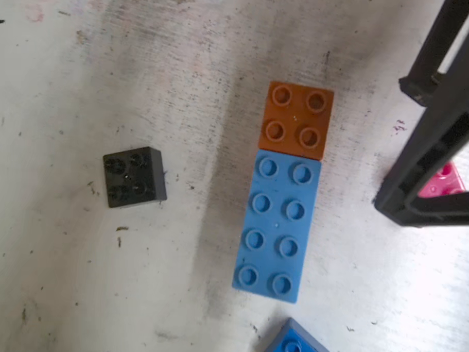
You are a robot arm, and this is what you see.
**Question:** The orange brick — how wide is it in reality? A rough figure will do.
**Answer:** Approx. 0.03 metres

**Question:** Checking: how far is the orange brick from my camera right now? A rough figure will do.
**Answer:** Approx. 0.16 metres

